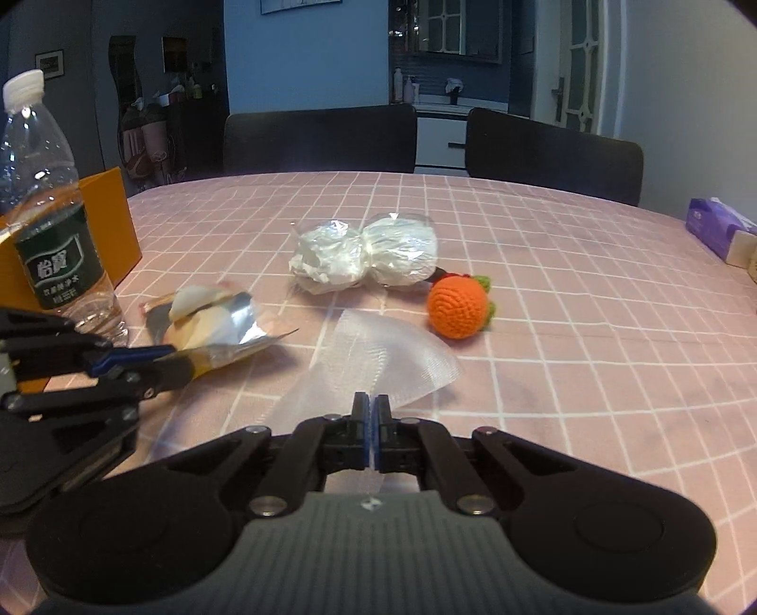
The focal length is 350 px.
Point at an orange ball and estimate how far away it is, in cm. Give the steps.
Location: (458, 302)
Opposite edges: (457, 276), (457, 338)
Apparent size = 338 - 276 = 62 px
True size ≈ 4.1 cm
Distance from the camera = focal length · true size / apparent size = 350 · 4.1 / 62 = 23.1 cm
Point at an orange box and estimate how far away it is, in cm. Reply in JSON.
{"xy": [103, 193], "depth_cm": 27.0}
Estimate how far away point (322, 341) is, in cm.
23.9
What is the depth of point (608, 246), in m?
0.38
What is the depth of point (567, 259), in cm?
34.5
